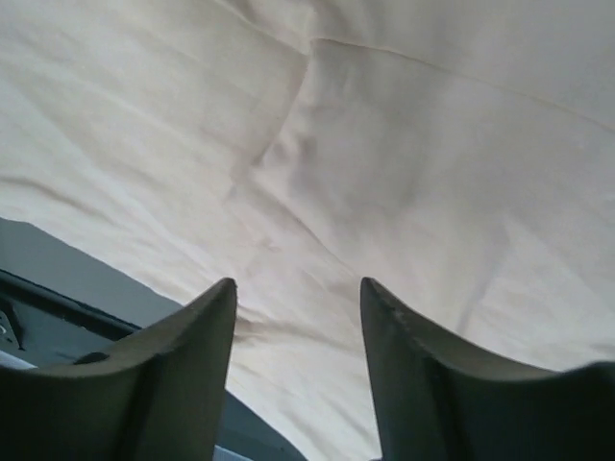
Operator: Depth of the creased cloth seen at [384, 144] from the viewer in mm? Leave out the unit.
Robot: 168
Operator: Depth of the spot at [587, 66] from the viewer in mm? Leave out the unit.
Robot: 131
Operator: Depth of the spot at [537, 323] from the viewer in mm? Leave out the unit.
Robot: 203
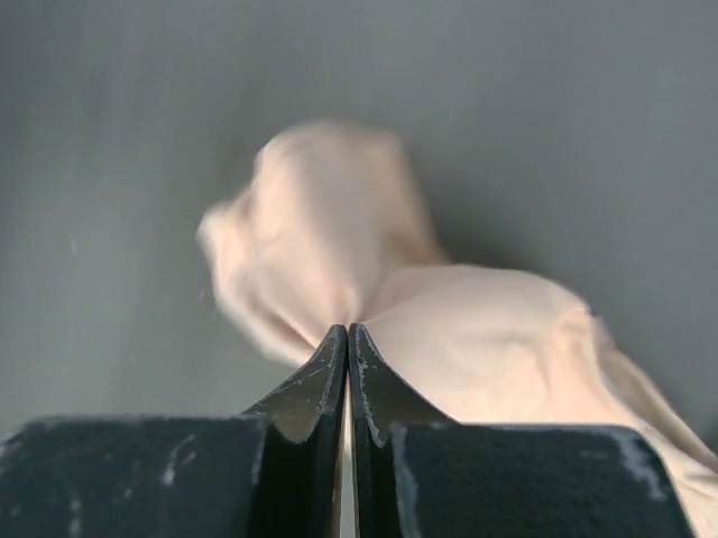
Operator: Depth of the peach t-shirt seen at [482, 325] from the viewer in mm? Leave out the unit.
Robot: 330
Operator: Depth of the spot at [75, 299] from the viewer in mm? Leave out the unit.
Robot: 383
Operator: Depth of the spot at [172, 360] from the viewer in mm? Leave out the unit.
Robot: 384
